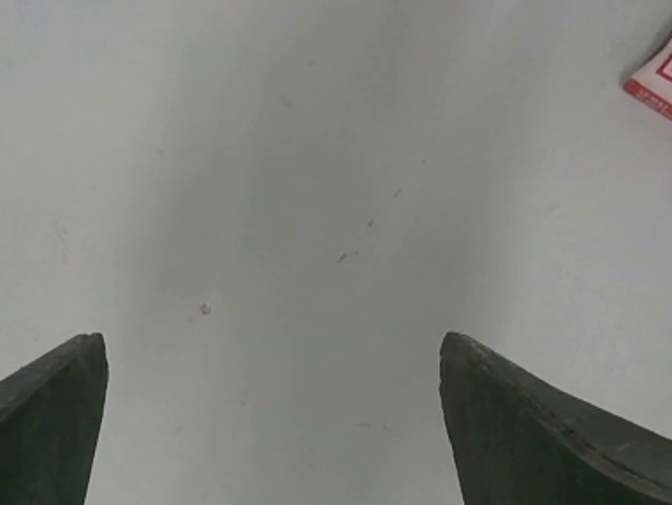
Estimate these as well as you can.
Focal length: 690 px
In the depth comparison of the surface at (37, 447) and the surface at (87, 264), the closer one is the surface at (37, 447).
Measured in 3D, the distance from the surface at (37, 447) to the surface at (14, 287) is 19.7 centimeters.
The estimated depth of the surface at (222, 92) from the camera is 27.6 centimeters.
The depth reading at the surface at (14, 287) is 28.0 centimeters.
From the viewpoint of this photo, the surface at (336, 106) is 26.7 centimeters away.
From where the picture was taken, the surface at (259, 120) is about 27.1 centimeters away.
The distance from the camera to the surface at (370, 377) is 25.0 centimeters.
